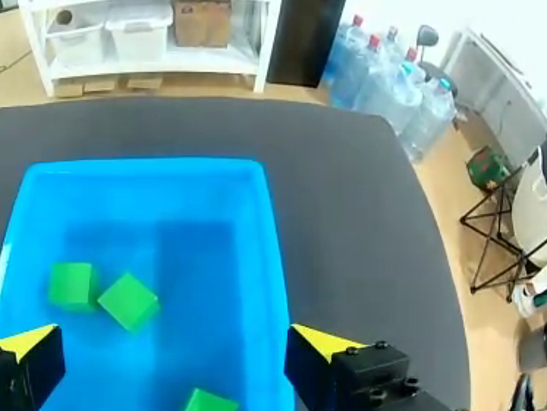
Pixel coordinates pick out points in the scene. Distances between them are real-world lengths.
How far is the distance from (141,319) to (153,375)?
0.04 m

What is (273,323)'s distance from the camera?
0.16 m

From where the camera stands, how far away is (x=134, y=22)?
1.09 meters

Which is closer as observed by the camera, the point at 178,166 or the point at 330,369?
the point at 330,369

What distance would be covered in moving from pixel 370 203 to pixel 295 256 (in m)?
0.11

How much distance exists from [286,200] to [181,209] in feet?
0.34

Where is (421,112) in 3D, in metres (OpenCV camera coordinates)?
(0.709, -0.420, 1.277)

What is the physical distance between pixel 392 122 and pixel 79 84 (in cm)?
155.3

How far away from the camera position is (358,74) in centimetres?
137.9

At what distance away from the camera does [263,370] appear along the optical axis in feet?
0.55

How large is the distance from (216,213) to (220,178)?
0.04m

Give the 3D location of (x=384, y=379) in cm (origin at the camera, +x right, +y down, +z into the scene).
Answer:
(3.7, 4.9, 7.8)

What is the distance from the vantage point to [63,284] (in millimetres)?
168

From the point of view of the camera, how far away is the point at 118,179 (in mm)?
190

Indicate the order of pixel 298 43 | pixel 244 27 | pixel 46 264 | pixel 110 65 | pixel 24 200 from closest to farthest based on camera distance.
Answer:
pixel 24 200 < pixel 46 264 < pixel 110 65 < pixel 298 43 < pixel 244 27

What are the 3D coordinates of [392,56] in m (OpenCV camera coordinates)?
(0.648, -0.735, 1.367)

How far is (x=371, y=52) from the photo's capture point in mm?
1344

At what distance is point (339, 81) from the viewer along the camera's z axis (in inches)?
60.98

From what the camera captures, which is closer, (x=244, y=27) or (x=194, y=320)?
(x=194, y=320)

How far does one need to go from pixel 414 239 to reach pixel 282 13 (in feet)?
4.38

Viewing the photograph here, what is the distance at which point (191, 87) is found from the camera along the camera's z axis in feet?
4.80

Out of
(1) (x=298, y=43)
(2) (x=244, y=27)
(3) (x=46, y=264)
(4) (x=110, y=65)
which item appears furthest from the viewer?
(2) (x=244, y=27)

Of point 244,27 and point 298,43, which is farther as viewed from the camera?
point 244,27
